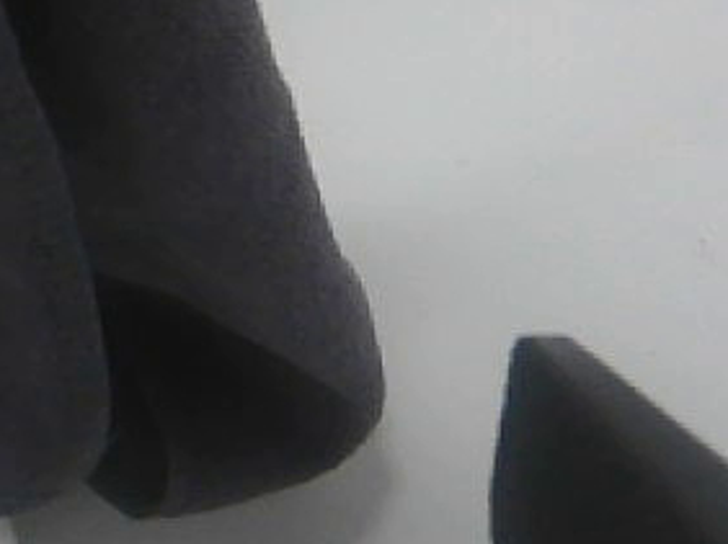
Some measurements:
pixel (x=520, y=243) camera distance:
12 inches
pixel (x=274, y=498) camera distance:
10 inches
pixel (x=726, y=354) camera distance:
12 inches
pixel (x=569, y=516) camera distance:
4 inches
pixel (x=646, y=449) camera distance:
4 inches
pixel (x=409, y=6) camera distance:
14 inches
